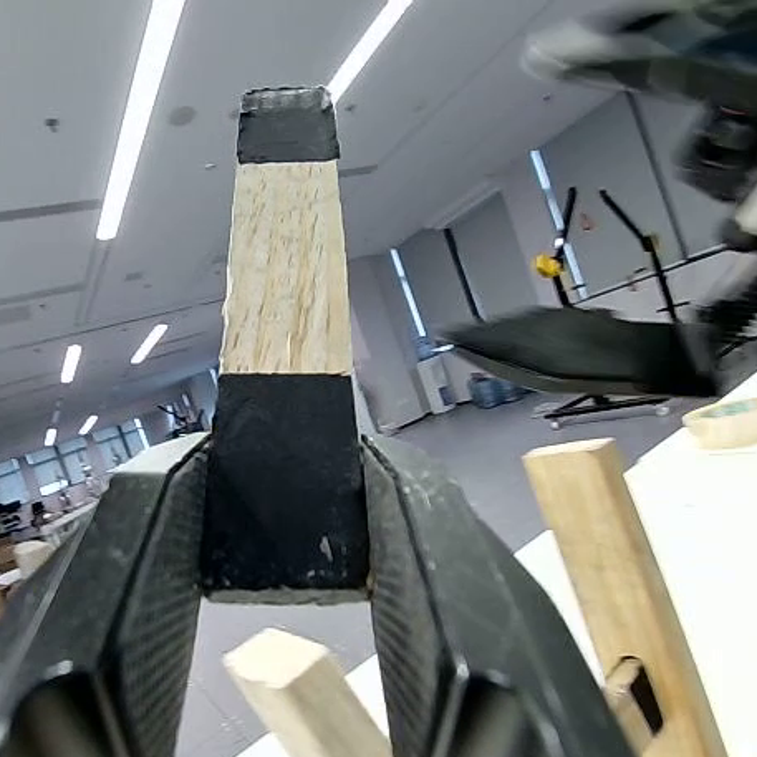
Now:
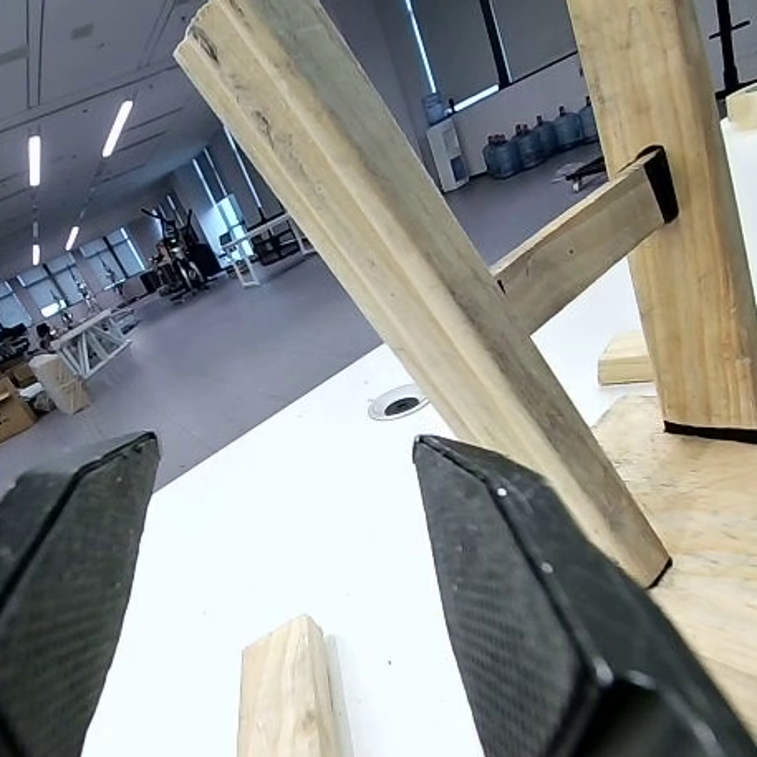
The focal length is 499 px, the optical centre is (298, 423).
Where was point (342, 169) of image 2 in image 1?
out of view
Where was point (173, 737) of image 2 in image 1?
out of view
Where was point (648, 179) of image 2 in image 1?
[636, 700]
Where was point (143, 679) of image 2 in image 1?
out of view
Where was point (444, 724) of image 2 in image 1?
out of view
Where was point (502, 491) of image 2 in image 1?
on the gripper
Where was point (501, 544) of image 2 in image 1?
on the gripper
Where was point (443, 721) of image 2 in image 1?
out of view
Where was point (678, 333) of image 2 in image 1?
out of view
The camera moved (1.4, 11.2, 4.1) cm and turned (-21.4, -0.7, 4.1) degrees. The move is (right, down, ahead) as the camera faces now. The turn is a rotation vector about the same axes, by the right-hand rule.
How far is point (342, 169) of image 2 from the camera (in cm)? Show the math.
In image 1: out of view, so can't triangulate
Estimated depth ≈ 12.3 cm
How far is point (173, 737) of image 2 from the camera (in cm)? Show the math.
In image 1: out of view, so can't triangulate
Estimated depth ≈ 23.6 cm
